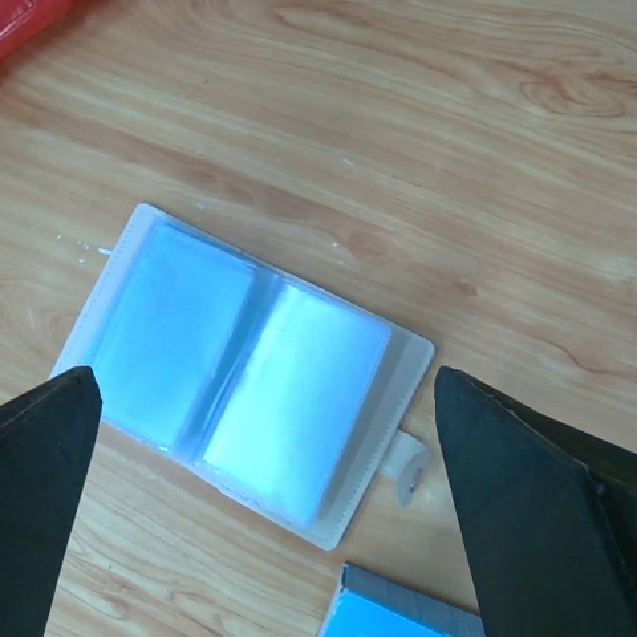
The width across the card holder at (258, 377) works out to ten centimetres.
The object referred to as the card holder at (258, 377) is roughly sixteen centimetres long.
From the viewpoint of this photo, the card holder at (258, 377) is twenty-six centimetres away.
